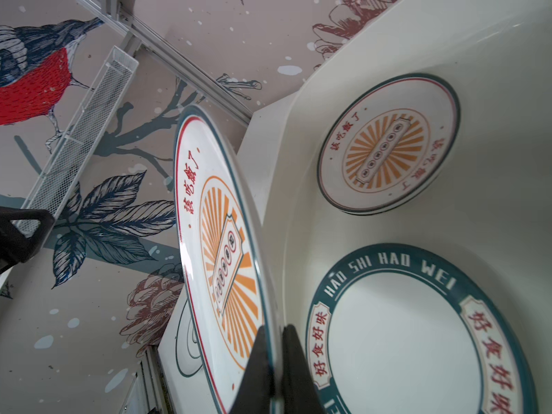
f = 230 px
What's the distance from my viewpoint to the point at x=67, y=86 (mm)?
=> 544
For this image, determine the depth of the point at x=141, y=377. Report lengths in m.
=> 0.642
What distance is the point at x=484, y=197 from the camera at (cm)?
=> 21.0
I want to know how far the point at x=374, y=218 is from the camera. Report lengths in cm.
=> 28.3
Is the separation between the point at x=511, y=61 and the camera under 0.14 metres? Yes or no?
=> No.
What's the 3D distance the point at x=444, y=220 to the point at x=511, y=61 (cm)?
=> 16.3
